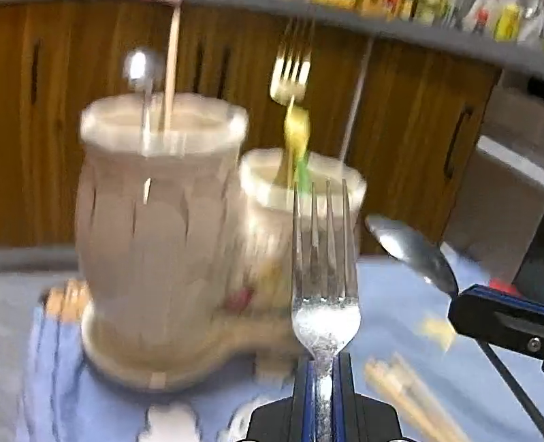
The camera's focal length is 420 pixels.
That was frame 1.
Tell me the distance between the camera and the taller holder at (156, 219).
17.8cm.
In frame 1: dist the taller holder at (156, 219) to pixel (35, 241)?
104.3cm.
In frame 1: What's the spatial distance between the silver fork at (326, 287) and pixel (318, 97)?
98.8cm.
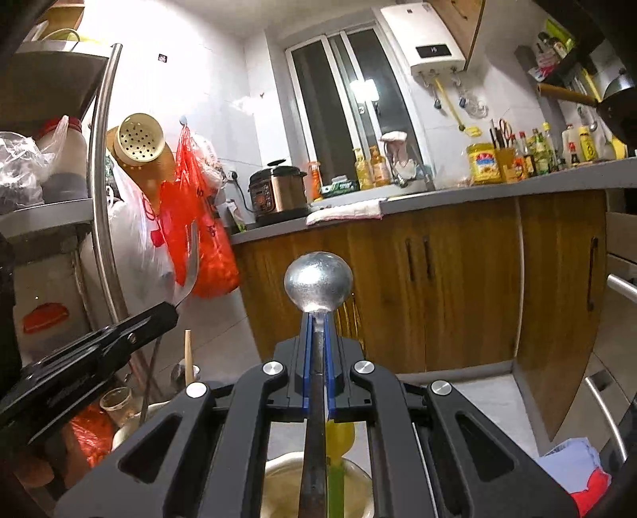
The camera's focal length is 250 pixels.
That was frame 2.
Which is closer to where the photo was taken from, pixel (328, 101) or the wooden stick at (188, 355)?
The wooden stick at (188, 355).
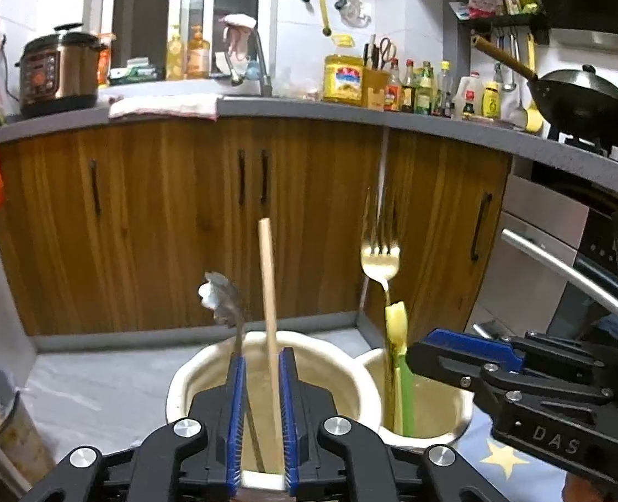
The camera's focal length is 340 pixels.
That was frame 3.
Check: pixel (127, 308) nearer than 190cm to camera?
Yes.
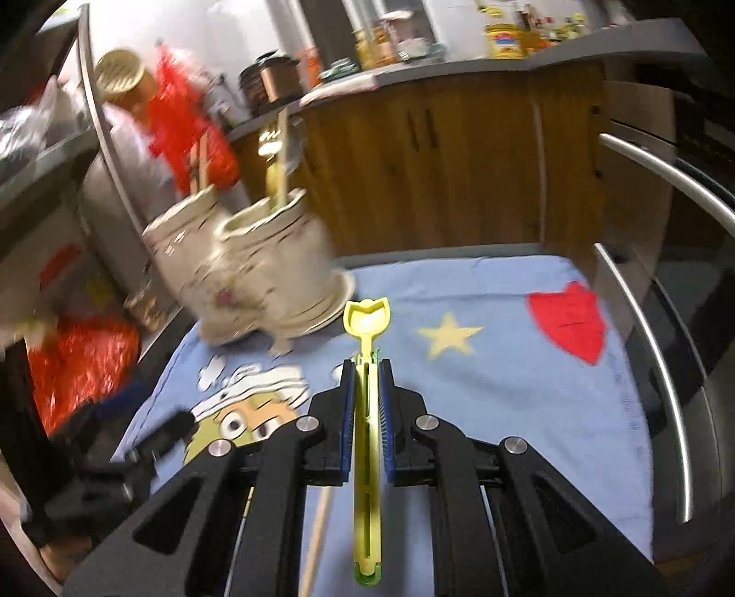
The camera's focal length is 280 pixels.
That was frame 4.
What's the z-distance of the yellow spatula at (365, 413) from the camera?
10.8cm.
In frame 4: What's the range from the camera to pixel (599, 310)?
17.3cm.
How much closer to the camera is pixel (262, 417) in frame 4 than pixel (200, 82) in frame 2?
72.6cm.
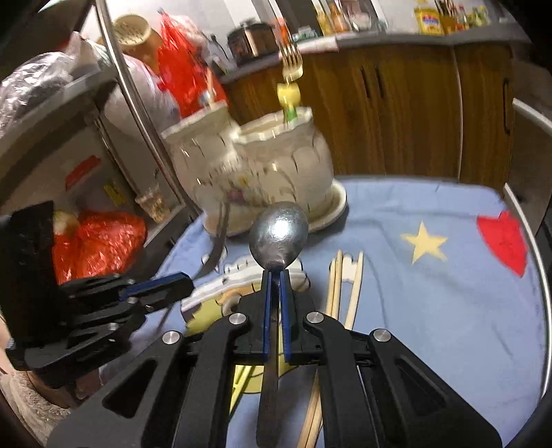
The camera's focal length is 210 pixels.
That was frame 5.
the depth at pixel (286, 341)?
7.0cm.
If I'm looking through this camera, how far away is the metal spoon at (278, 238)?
13.2cm.
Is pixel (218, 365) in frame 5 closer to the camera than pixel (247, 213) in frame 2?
Yes.
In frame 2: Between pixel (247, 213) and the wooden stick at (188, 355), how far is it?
114.8cm.
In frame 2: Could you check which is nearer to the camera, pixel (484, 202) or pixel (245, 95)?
Pixel (484, 202).
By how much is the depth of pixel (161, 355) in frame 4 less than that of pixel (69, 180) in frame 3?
27.5cm.
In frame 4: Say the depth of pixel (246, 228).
18.6cm.
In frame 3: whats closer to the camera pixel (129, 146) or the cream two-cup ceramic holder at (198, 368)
The cream two-cup ceramic holder at (198, 368).
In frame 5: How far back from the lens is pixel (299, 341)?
7.0cm.
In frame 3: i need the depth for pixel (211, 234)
92.5cm.
